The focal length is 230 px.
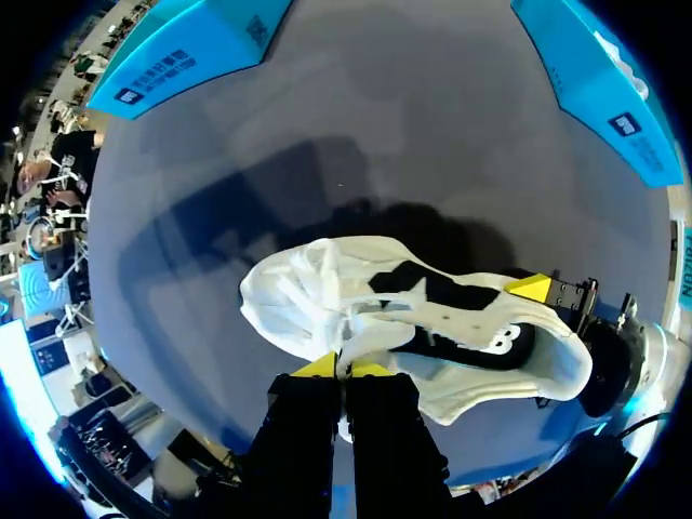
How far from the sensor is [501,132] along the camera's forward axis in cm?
16.9

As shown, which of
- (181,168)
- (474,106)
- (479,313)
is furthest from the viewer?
(181,168)

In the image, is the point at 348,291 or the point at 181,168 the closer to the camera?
the point at 348,291

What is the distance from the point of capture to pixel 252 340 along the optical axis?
24.2cm

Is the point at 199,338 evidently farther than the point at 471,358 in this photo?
Yes

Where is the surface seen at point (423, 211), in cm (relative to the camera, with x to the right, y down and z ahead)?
(7.2, -4.9, 19.7)

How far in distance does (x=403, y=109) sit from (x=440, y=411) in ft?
0.856

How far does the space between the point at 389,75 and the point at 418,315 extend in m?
0.241

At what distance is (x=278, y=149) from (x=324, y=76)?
104 mm

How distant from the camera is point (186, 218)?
0.784 ft

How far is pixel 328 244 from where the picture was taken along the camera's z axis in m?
0.158

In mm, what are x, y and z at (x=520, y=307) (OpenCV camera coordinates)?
(123, 30, 123)

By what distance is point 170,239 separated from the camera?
248 millimetres

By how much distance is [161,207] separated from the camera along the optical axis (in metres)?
0.247

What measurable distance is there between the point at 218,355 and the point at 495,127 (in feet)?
1.414

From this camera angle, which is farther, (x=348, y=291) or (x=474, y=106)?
(x=474, y=106)

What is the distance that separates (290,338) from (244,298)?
2.00 inches

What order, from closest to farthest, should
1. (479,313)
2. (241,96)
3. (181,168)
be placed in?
(479,313) < (241,96) < (181,168)

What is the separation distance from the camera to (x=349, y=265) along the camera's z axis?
6.14 inches

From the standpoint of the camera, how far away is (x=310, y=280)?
152 millimetres

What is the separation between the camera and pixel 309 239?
216 millimetres

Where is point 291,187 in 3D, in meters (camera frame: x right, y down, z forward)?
(-0.052, -0.076, 0.213)

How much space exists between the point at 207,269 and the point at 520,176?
1.213 ft
